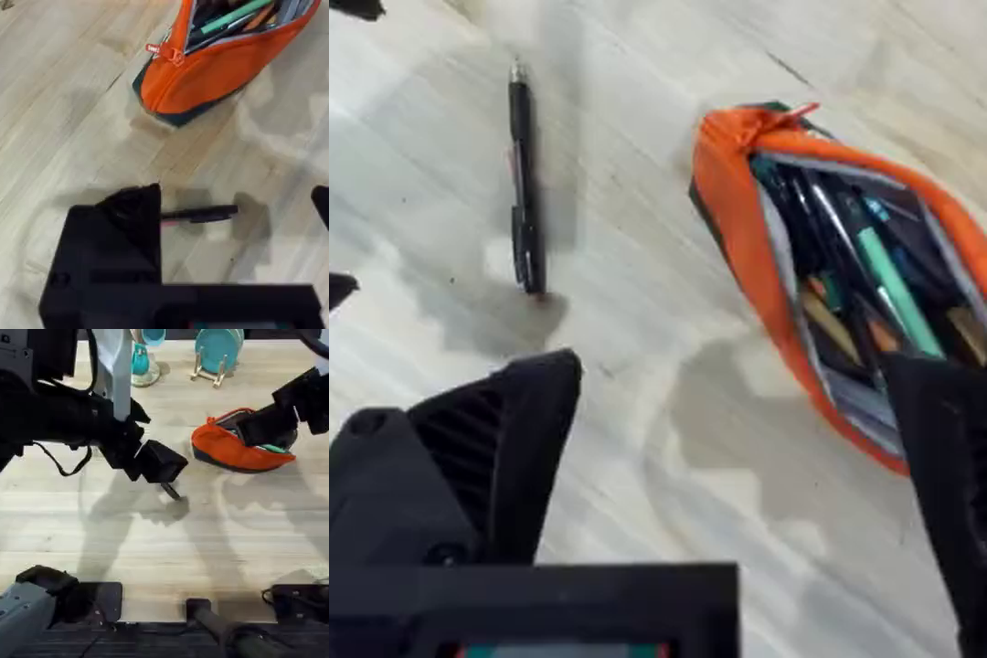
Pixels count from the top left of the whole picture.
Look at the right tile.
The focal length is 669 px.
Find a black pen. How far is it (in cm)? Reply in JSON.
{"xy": [525, 183], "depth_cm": 40.4}
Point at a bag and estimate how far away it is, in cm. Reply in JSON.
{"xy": [757, 165], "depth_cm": 30.8}
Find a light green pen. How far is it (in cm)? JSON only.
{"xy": [889, 284], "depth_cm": 34.7}
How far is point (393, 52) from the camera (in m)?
0.416
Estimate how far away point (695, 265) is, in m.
0.400
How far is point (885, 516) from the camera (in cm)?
39.3
